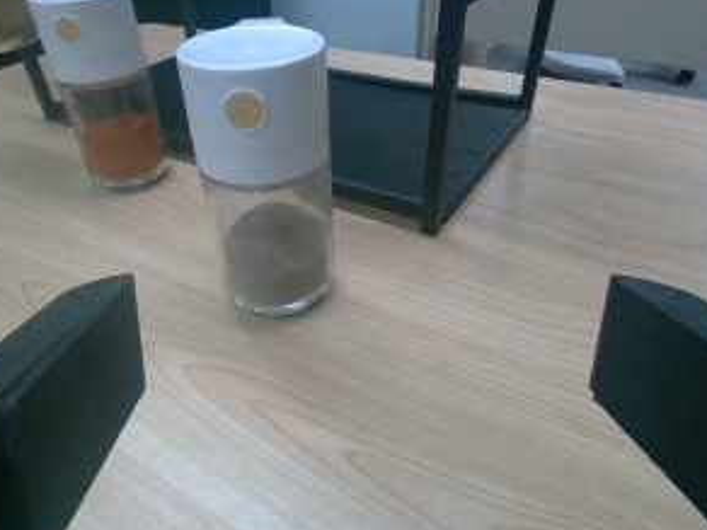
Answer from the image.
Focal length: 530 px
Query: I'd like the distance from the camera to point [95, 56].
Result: Roughly 0.328 meters.
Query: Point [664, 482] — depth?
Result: Roughly 0.210 meters.
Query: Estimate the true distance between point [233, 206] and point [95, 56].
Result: Roughly 0.178 meters.
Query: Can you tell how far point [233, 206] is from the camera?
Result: Roughly 0.239 meters.
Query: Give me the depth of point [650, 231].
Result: Roughly 0.344 meters.
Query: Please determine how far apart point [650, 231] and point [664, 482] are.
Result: Roughly 0.183 meters.
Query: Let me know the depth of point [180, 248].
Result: Roughly 0.335 meters.
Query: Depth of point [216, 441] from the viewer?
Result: Roughly 0.223 meters.
